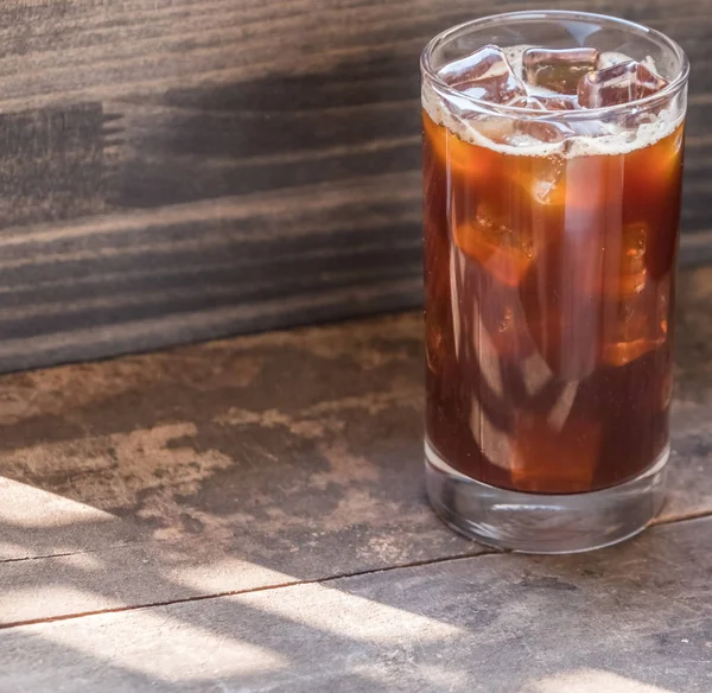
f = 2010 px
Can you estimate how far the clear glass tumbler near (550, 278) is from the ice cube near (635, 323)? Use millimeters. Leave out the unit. 29
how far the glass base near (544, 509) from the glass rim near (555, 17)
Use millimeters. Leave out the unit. 133
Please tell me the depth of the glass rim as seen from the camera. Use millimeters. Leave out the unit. 543
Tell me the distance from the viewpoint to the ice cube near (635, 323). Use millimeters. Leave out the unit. 524
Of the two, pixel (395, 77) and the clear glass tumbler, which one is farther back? pixel (395, 77)
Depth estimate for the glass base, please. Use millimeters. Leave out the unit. 538
